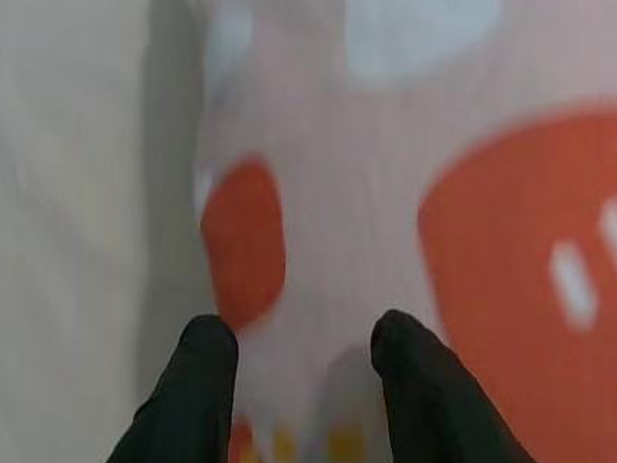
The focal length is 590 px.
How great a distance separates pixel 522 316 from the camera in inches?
4.53

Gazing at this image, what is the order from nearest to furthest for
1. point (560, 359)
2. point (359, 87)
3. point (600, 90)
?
point (560, 359), point (600, 90), point (359, 87)

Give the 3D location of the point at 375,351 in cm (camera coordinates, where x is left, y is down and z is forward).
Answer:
(-1.1, 2.0, 10.1)

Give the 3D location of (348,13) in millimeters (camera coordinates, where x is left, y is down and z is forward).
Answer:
(-12, -66, 181)

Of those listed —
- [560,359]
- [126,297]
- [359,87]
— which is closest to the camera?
[560,359]

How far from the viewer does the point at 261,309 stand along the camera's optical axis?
0.482 feet

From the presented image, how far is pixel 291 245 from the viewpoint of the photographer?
14.9 cm

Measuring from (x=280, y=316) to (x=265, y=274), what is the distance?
1.4cm

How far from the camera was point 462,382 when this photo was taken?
8.3 cm

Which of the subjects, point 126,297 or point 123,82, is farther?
point 123,82

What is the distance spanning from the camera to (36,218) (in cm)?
35.9

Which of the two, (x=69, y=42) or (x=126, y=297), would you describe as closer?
(x=126, y=297)

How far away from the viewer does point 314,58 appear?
0.589 ft

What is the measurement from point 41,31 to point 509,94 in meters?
0.423

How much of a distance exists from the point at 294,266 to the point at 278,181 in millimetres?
29

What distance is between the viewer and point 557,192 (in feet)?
0.408

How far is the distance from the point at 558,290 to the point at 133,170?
0.987ft

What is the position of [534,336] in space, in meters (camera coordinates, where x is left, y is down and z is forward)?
(-0.042, 0.020, 0.113)

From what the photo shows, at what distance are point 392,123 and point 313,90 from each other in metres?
0.032

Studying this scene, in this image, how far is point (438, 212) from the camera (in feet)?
0.434

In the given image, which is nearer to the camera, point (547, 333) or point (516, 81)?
point (547, 333)

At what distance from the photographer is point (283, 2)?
0.676 feet

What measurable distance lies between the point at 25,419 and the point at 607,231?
0.283 meters
